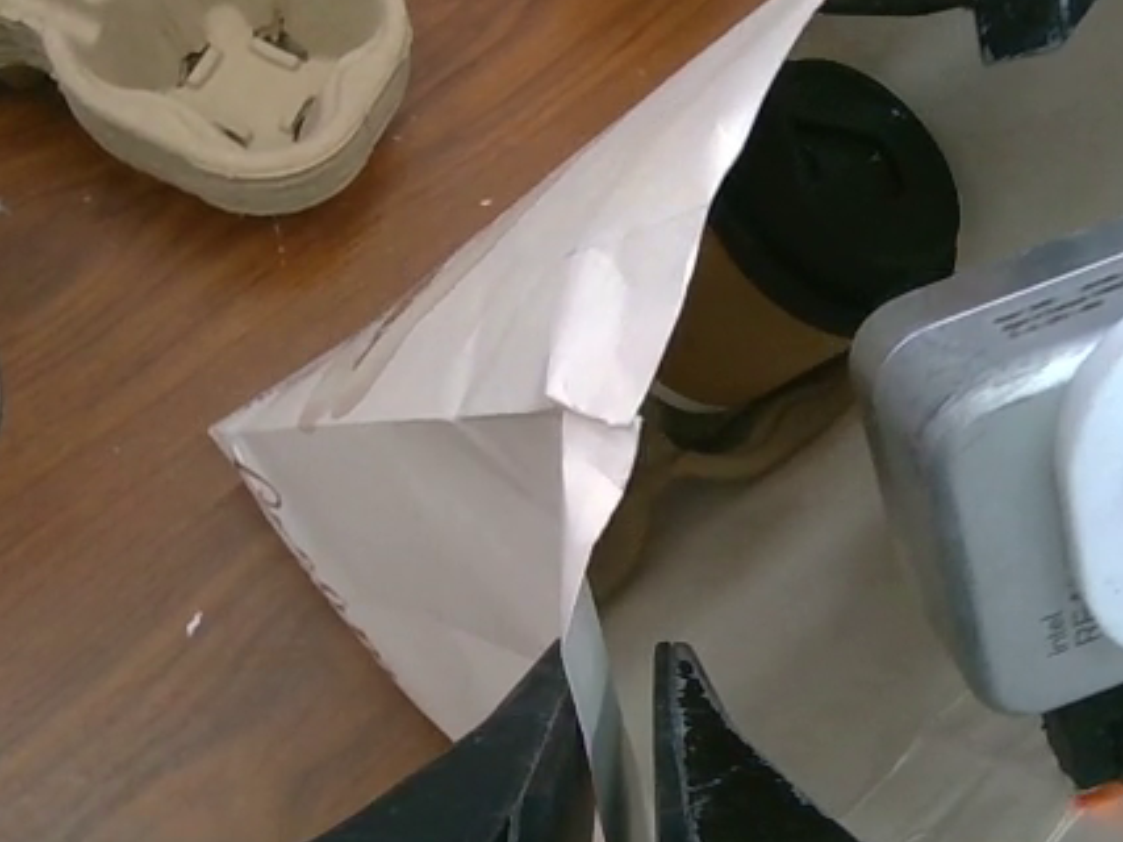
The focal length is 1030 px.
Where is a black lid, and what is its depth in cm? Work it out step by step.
Position in the image: (837, 214)
Edge pixels: (795, 313), (901, 102)
Size in pixels = √((901 − 795)² + (313 − 102)²) = 236 px
True size ≈ 7.0 cm
Depth = focal length × true size ÷ size in pixels = 1030 × 7.0 ÷ 236 = 30.6 cm
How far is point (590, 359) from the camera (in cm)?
12.1
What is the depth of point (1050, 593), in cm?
9.6
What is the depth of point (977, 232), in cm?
30.9
